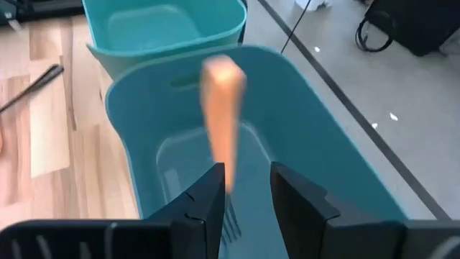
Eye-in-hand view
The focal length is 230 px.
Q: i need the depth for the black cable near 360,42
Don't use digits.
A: One hundred eighty-three centimetres.
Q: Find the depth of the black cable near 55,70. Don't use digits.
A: Thirty-six centimetres.
